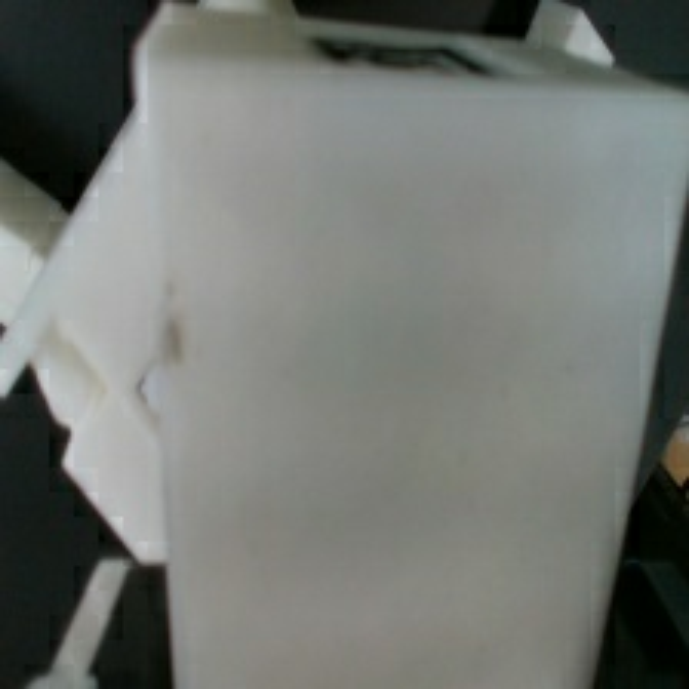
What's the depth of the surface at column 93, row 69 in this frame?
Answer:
around 191 mm
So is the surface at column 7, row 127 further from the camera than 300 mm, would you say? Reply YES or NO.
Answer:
NO
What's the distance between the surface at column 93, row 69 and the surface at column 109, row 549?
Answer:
around 130 mm
